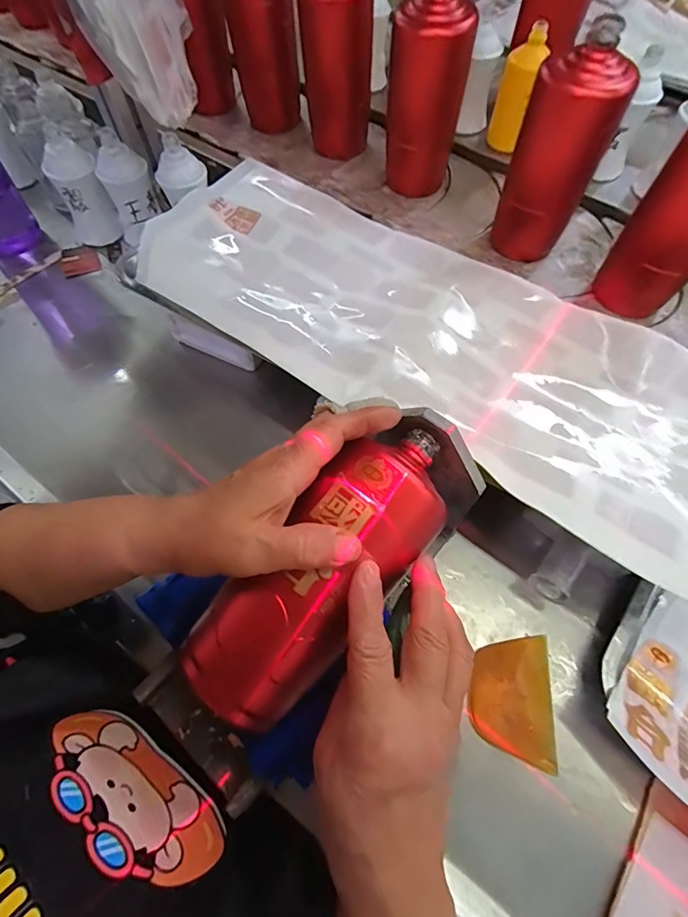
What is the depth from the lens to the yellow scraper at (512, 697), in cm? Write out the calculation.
Edges: (534, 635), (547, 774)
Physical size across the line of sight: about 10.3 cm
Size in pixels = sqrt((547 - 534)^2 + (774 - 635)^2) = 140 px
Focal length: about 430 px
Depth = focal length * physical size / size in pixels = 430 * 10.3 / 140 = 31.6 cm
